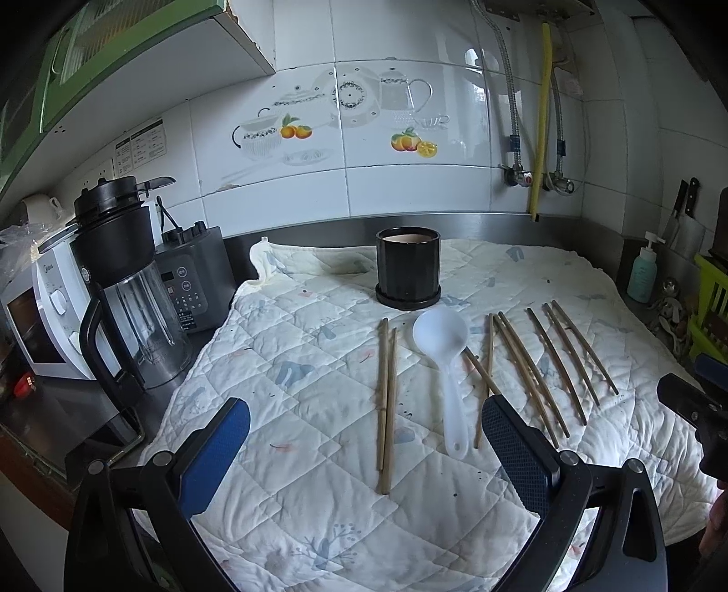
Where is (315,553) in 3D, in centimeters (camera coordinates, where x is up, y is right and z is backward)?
(-18.3, -3.8, -15.7)

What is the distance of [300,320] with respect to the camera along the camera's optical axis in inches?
17.26

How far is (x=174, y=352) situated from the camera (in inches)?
13.99

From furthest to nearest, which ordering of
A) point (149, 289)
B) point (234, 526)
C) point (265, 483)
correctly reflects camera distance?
point (149, 289)
point (265, 483)
point (234, 526)

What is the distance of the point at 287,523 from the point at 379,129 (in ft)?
2.11

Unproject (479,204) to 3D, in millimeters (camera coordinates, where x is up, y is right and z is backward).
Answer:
(263, 270, -581)

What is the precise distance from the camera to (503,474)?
7.60 inches

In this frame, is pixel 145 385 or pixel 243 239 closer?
pixel 145 385

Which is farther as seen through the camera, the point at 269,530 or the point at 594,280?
the point at 594,280

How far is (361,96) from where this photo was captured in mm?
444

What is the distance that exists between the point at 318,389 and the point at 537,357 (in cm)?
27.8

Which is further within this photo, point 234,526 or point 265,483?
point 265,483

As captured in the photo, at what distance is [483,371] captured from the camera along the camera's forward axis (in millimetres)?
296

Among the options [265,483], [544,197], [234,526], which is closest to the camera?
[234,526]

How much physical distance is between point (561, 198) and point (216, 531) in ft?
3.03

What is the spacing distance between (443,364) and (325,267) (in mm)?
358

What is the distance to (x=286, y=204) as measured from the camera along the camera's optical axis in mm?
552

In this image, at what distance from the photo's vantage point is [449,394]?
284mm

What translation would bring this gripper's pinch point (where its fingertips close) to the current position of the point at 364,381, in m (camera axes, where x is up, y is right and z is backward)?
(-0.039, 0.000, -0.183)

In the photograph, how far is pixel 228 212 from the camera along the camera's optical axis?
21.44 inches

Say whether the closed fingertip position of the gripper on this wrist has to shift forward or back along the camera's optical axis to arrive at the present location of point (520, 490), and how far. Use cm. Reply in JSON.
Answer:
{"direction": "back", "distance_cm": 6.4}

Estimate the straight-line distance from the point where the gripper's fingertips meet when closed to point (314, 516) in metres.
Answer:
0.14

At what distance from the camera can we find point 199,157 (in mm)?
468

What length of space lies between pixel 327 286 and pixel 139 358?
1.198ft

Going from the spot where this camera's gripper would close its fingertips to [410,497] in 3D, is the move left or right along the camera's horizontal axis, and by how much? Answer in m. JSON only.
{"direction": "right", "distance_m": 0.037}

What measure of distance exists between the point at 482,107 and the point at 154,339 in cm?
77.2

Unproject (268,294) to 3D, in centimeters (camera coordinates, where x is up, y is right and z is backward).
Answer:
(4.5, -19.1, -53.4)
